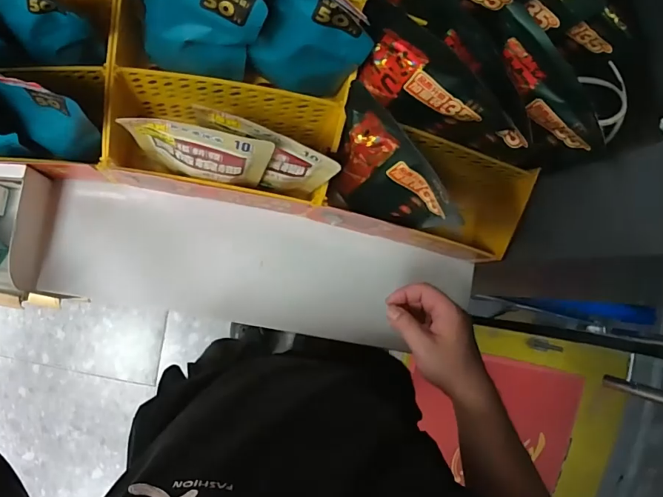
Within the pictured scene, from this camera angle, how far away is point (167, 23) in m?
0.371

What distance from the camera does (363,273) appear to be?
61.2 cm

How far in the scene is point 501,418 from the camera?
15.98 inches

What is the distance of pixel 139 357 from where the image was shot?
1.277 metres

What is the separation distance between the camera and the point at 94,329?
4.117ft

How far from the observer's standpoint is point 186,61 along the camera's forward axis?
449mm

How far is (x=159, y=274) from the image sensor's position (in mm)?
557

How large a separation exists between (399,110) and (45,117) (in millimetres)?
363

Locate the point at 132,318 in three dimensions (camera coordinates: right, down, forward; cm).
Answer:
(-60.4, 20.6, 127.4)

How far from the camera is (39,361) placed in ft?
3.892

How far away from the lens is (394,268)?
62.4cm

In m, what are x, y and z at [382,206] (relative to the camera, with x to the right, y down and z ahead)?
(0.061, -0.050, 0.534)

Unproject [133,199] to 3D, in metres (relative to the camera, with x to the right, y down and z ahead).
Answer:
(-0.255, -0.071, 0.557)
